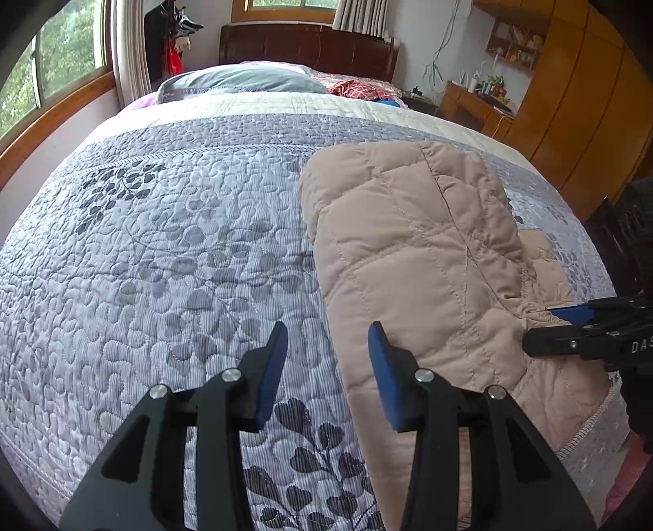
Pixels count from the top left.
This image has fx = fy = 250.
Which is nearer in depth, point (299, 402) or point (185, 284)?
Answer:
point (299, 402)
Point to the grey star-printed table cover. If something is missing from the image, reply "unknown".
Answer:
unknown
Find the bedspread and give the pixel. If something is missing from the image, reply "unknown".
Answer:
(163, 253)
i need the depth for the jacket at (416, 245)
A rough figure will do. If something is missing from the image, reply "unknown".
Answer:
6 inches
